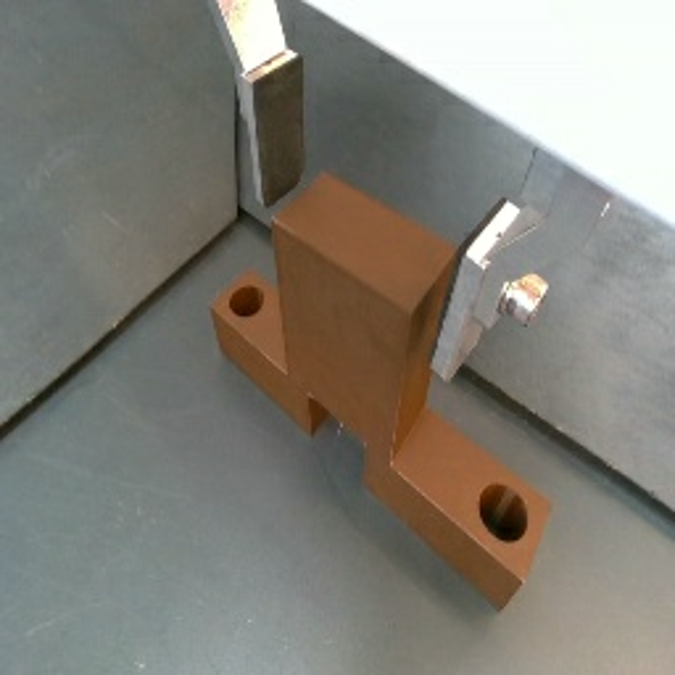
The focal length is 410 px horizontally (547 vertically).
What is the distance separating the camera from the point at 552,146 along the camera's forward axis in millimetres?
66

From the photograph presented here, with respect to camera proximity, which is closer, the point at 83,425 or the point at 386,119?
the point at 83,425

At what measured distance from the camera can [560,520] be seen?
0.195m

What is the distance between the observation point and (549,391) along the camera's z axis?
212 millimetres

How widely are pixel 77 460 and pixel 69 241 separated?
0.097 meters

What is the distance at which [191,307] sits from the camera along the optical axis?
271mm

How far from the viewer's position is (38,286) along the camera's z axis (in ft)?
0.759

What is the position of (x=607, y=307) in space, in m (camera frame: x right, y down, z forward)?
(0.137, -0.012, 0.201)

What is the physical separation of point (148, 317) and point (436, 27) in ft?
0.782

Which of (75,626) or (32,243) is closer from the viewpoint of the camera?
(75,626)

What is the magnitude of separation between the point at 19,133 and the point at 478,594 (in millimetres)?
298

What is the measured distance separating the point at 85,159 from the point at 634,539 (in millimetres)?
332

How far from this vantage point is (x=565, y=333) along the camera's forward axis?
209mm

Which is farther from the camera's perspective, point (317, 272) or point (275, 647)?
point (275, 647)

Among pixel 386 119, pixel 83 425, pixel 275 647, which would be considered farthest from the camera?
pixel 386 119

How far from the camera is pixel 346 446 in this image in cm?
21.7

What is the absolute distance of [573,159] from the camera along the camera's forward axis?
0.064m

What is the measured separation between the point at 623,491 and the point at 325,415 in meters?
0.151

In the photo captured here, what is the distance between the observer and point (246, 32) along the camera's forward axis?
14.5 cm

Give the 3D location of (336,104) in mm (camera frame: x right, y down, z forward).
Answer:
(4, -117, 271)

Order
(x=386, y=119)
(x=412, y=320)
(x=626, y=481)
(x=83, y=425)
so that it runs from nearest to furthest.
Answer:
(x=412, y=320)
(x=626, y=481)
(x=83, y=425)
(x=386, y=119)

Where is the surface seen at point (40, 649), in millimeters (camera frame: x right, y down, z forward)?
(-121, 97, 171)

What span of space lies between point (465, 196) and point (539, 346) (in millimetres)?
74
